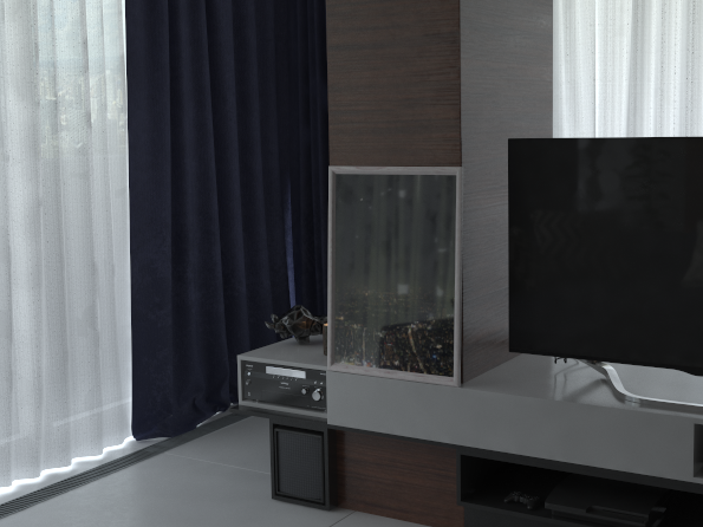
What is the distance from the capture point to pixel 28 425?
4.03 meters

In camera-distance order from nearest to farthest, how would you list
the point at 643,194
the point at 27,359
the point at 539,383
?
1. the point at 643,194
2. the point at 539,383
3. the point at 27,359

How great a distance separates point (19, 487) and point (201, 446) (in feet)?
2.55

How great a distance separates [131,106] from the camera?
4368 mm

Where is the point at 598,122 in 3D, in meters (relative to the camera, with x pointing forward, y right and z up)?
(4.57, 1.09, 0.62)

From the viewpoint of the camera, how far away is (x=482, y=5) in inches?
132

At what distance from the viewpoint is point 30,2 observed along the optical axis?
3869mm

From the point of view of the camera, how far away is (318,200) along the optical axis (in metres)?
5.30

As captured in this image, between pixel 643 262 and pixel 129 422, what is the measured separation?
95.0 inches

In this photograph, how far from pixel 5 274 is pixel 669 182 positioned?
2.38 m

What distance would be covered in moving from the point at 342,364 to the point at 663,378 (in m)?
1.06

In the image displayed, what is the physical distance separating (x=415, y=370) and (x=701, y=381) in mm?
918

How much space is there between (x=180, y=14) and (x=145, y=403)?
5.61 feet

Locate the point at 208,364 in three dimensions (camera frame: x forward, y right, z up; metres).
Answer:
(4.94, -0.67, -0.47)

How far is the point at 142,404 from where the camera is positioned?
4.57 metres

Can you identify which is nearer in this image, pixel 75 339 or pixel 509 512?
pixel 509 512

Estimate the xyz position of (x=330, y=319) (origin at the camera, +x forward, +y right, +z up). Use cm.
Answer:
(358, -7, -19)

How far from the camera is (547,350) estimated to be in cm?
338

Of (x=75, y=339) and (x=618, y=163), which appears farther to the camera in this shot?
(x=75, y=339)

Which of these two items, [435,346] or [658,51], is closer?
[435,346]

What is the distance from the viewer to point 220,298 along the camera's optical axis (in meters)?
4.87

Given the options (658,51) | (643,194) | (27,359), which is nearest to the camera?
(643,194)

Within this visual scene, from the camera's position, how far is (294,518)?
3.62 metres
